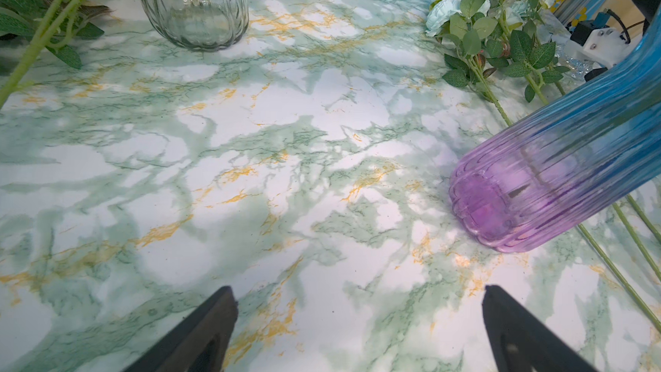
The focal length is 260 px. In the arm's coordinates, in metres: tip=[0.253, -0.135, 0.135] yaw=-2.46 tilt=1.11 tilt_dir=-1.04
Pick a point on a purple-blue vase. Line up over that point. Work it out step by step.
Purple-blue vase: pixel (572, 158)
Where the gripper would land: (307, 324)
Error right in the picture ≈ 0.173 m
Error up in the picture ≈ 0.095 m
Picture right, in the arm's axes = (cos(yaw), sin(yaw)) = (cos(-2.46), sin(-2.46)) = (-0.777, -0.630)
Picture up, in the arm's axes = (-sin(yaw), cos(yaw)) = (0.630, -0.777)
Move = error right · picture right + error up · picture up = 0.173 · (-0.777, -0.630) + 0.095 · (0.630, -0.777) = (-0.075, -0.183) m
Goal = tip + move = (0.253, -0.135) + (-0.075, -0.183) = (0.178, -0.318) m
Distance to move = √((-0.075)² + (-0.183)²) = 0.198 m
Lined up to begin with (within 0.02 m)? 0.198 ≥ 0.02, so no
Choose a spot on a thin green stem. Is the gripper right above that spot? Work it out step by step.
Thin green stem: pixel (620, 213)
Where the gripper would land: (307, 324)
Error right in the picture ≈ 0.411 m
Error up in the picture ≈ 0.125 m
Picture right, in the arm's axes = (cos(yaw), sin(yaw)) = (cos(-2.46), sin(-2.46)) = (-0.777, -0.630)
Picture up, in the arm's axes = (-sin(yaw), cos(yaw)) = (0.630, -0.777)
Move = error right · picture right + error up · picture up = 0.411 · (-0.777, -0.630) + 0.125 · (0.630, -0.777) = (-0.241, -0.356) m
Goal = tip + move = (0.253, -0.135) + (-0.241, -0.356) = (0.012, -0.491) m
Distance to move = √((-0.241)² + (-0.356)²) = 0.430 m
Lined up (within 0.02 m)? 0.430 ≥ 0.02, so no
